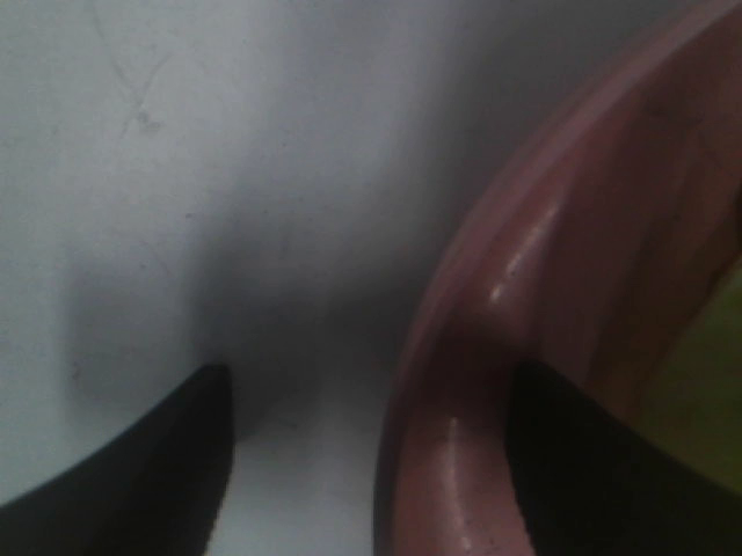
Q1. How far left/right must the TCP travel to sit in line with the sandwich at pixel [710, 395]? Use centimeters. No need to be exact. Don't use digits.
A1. six centimetres right

